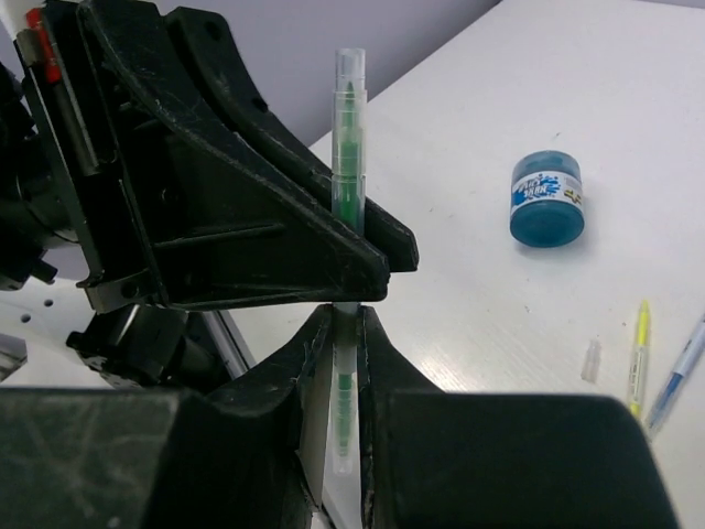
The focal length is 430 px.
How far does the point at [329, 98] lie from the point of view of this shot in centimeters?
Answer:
70.4 cm.
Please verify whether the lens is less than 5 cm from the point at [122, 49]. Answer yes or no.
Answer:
No.
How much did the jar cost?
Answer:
Can't tell from the photo
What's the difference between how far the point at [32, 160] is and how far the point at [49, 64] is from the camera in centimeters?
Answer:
4.2 cm.
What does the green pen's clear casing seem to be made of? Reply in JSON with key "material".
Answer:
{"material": "plastic"}
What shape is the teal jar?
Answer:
Short, rounded cylinder
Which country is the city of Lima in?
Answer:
Peru
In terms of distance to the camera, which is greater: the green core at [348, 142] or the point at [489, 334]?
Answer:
The point at [489, 334].
